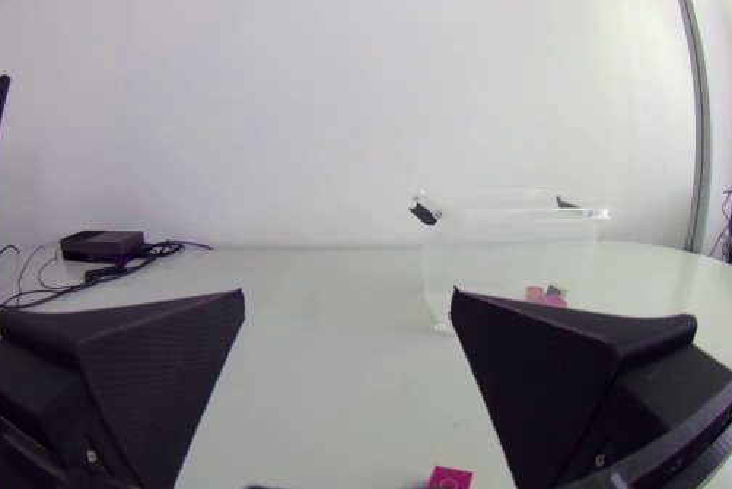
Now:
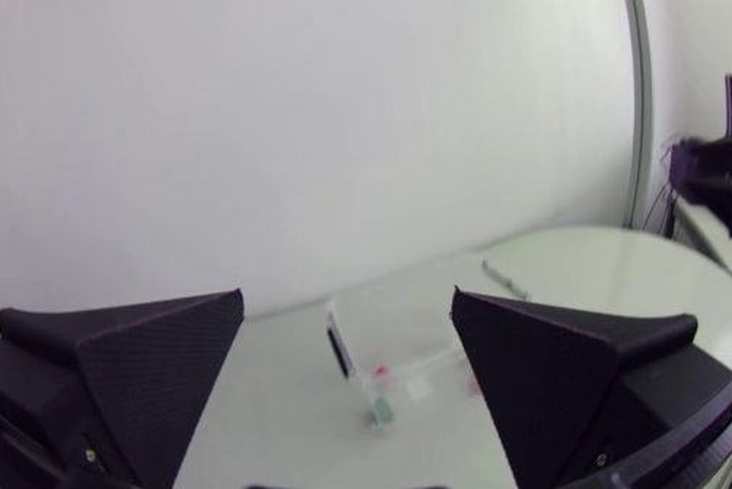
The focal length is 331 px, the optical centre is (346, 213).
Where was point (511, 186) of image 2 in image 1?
[583, 190]
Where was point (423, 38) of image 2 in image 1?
[517, 38]
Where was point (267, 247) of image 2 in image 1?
[358, 181]
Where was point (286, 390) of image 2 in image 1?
[345, 297]
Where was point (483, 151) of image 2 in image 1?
[561, 147]
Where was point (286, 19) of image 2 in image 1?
out of view
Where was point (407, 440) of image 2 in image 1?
hidden
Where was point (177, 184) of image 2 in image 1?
[294, 103]
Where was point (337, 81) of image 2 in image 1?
[446, 54]
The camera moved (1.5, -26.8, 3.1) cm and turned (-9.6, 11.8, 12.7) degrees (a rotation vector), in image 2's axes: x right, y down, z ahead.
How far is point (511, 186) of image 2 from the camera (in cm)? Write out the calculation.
In image 1: (583, 190)
Lens distortion: too large to triangulate
Estimated depth ≈ 86.4 cm
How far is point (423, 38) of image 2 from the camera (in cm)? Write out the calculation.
In image 1: (517, 38)
Lens distortion: too large to triangulate
Estimated depth ≈ 65.4 cm
